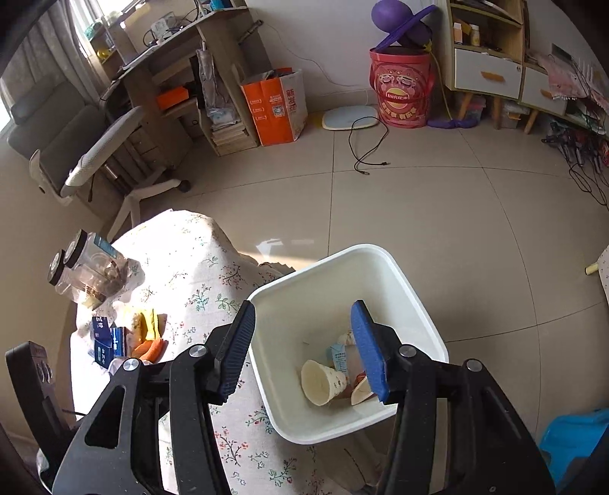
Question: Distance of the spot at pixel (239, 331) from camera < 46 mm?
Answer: No

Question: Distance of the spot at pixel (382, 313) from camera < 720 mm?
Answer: Yes

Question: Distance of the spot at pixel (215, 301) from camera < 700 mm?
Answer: Yes

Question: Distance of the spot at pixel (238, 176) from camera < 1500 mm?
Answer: Yes

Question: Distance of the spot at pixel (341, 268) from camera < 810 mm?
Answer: Yes

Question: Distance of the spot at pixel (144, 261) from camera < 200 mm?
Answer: No

